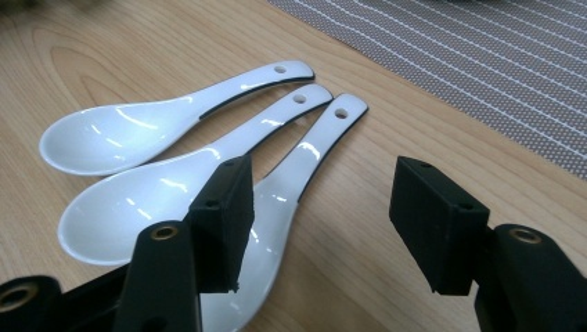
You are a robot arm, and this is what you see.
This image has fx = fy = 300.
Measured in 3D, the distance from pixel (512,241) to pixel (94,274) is 14 cm.
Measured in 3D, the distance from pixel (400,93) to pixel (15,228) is 20 cm.
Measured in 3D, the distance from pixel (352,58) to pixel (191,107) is 10 cm.
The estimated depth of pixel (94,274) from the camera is 12 cm.
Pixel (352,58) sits 18 cm from the camera.
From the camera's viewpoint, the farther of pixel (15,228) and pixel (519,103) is pixel (519,103).
